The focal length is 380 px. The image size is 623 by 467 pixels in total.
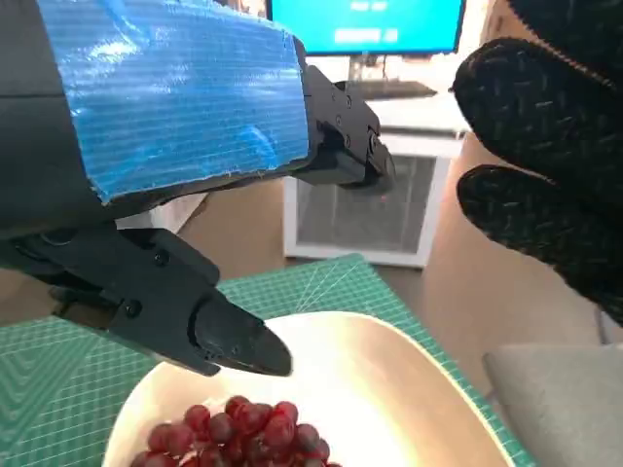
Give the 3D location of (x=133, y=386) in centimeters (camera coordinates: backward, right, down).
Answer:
(-33.2, -15.4, 13.2)

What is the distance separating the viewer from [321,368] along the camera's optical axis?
1.059 feet

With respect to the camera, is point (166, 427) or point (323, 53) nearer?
point (166, 427)

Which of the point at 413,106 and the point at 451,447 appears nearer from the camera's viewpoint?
the point at 451,447

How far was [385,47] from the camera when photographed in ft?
3.926

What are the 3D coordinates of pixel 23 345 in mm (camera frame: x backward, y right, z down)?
(-369, -280, 108)

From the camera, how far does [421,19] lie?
3.835ft

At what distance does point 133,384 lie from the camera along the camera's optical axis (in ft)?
1.091

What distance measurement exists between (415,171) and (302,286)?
1.197 metres

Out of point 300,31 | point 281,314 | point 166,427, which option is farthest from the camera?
point 300,31

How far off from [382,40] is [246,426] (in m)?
1.219

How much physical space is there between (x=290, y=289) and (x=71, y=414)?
23.9cm

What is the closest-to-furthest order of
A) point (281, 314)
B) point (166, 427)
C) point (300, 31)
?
point (166, 427) < point (281, 314) < point (300, 31)

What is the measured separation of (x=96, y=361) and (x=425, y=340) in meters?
0.317

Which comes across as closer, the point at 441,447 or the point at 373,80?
the point at 441,447

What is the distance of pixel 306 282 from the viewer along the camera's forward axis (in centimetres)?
46.4

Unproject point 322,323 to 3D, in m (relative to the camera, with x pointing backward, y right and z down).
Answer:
(-0.315, 0.010, 0.072)

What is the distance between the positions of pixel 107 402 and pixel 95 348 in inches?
2.77

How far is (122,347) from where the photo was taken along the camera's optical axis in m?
0.369

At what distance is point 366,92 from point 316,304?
41.32 inches

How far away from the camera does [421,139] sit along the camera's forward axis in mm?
1193

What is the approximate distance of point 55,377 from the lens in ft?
1.106

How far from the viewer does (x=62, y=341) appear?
37.4 cm
